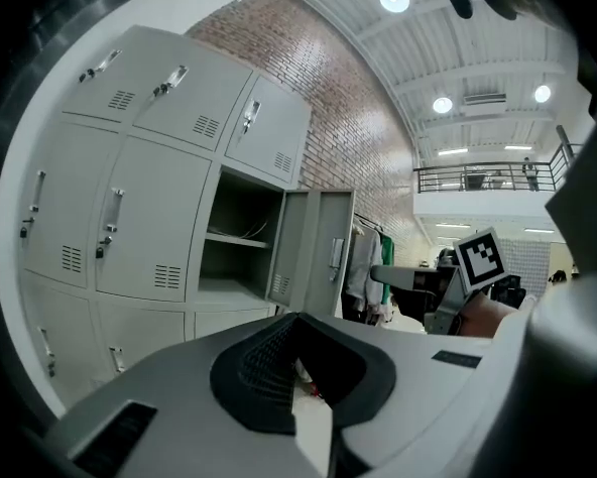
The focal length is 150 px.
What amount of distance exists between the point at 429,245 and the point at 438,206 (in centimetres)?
371.7

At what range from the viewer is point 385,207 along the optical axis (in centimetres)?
229.9

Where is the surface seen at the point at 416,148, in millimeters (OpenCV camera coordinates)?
(4436, -3358, 4297)

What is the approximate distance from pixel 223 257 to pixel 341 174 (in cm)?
133.0

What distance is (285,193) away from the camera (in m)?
0.549

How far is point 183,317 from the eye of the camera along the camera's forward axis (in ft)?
1.164

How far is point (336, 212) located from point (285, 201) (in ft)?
0.653

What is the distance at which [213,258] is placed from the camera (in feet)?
2.357

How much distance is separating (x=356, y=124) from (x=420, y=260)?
6288 millimetres

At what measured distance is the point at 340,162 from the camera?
56.45 inches

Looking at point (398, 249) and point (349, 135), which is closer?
point (349, 135)

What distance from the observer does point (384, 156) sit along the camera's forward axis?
88.87 inches

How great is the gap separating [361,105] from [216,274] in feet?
9.194

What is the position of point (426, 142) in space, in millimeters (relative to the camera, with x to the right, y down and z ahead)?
(5085, -3812, 4337)

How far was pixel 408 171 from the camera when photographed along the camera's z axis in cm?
357.6

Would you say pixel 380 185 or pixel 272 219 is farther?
pixel 380 185

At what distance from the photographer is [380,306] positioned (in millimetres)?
1527

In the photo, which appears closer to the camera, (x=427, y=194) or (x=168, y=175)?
(x=168, y=175)

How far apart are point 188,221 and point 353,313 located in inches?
48.38

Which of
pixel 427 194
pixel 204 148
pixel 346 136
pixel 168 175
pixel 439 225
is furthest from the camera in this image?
pixel 439 225

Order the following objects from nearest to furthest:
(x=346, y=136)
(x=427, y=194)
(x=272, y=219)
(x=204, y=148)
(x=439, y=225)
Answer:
(x=204, y=148) → (x=272, y=219) → (x=346, y=136) → (x=427, y=194) → (x=439, y=225)

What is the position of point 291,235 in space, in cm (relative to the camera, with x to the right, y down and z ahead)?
(-2.3, -1.2, 53.1)

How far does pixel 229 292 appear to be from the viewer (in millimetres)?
525
